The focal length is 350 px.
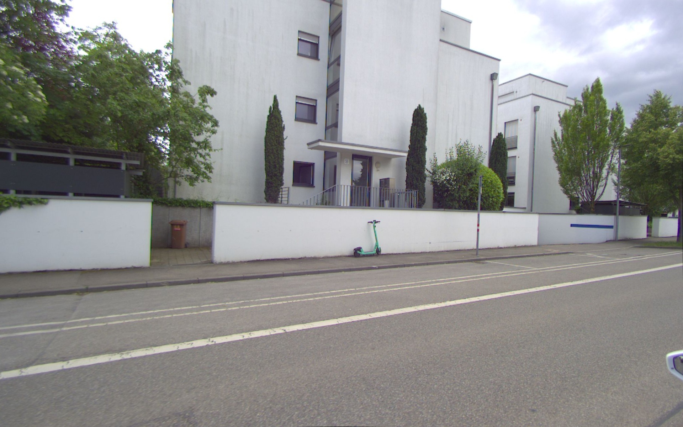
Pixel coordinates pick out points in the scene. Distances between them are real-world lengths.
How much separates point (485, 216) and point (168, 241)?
1301 cm

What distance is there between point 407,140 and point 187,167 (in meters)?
9.35

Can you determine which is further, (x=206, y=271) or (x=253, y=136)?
(x=253, y=136)

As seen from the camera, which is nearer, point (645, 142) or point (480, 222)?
point (480, 222)

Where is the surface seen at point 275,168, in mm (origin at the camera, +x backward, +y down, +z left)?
(-14236, -1851, 2802)

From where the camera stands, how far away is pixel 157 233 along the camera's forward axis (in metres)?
11.8

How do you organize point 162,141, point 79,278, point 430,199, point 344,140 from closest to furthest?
point 79,278
point 162,141
point 344,140
point 430,199

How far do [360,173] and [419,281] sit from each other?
1107 cm

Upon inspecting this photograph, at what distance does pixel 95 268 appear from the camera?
8.07 metres

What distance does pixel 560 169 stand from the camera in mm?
24274

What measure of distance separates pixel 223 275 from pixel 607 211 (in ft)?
87.3

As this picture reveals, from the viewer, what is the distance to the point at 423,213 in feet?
44.9

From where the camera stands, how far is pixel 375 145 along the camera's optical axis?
14299 mm

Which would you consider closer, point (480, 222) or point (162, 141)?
point (162, 141)

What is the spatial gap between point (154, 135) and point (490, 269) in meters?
11.3

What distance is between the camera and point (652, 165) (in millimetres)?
22173

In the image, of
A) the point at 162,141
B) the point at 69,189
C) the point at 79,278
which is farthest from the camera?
the point at 162,141

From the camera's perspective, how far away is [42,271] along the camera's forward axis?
7621mm

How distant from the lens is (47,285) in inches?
258

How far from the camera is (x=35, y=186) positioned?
7755 mm

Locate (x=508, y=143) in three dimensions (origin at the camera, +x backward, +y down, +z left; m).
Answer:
(-28.85, -5.71, -13.53)

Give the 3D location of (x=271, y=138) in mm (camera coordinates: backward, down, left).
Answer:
(-14181, -3028, 2955)

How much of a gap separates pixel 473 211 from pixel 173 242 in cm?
1191
